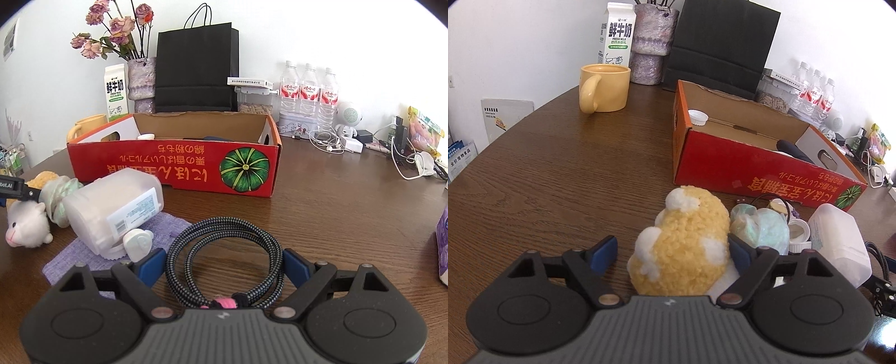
[request] How far into the scene is the point at <729, 48>, counting from the camera in cm? Just the number.
[reply] 44.4
[request] What distance is the red cardboard box at <756, 170> from the camera at in cm? Just the number.
[reply] 21.6
[request] Hey, which is nearer the camera, the milk carton at <617, 33> or the point at <566, 182>?
[reply] point at <566, 182>
[request] Which is closer: the yellow-and-white plush sheep at <686, 247>, the white cap at <698, 117>?
[reply] yellow-and-white plush sheep
[request] Distance from the pale green bag at <759, 227> to the red cardboard box at <756, 170> in cm? Just the number.
[reply] 9.8
[request] Which of these is closer to the viewer: the black paper bag at <723, 50> or the pale green bag at <759, 227>?
[reply] pale green bag
[request] I need to know which of the yellow mug at <605, 88> and the point at <779, 267> is farther from the camera.
[reply] yellow mug at <605, 88>
